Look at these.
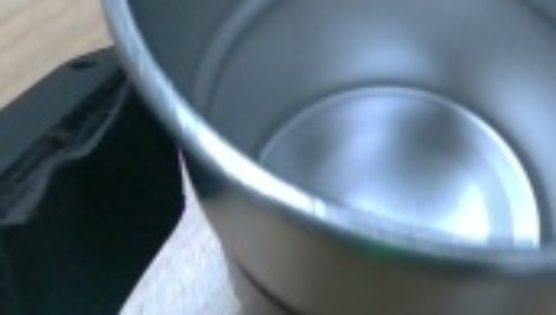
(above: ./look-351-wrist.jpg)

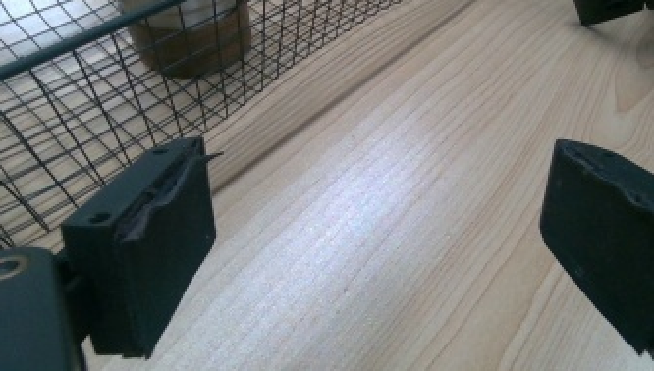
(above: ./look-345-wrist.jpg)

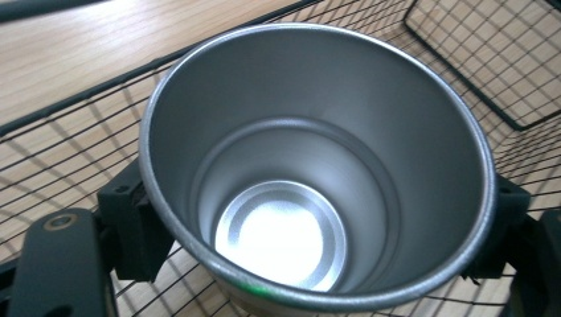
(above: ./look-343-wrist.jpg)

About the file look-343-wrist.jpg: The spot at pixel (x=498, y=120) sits 24.7 centimeters from the camera.
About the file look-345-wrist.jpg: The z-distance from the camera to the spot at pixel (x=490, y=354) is 17.0 centimeters.
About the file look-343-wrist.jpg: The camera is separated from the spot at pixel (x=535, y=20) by 32.5 centimeters.
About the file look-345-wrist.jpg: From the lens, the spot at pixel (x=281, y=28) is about 25.2 centimeters away.
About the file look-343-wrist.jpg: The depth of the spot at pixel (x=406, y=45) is 26.4 centimeters.
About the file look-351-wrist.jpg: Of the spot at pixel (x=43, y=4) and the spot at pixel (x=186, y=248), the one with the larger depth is the spot at pixel (x=43, y=4).
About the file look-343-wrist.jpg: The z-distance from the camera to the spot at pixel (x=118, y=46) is 20.8 centimeters.
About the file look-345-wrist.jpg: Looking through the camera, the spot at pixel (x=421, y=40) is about 28.1 centimeters away.
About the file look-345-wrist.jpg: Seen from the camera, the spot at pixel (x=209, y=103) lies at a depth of 23.9 centimeters.
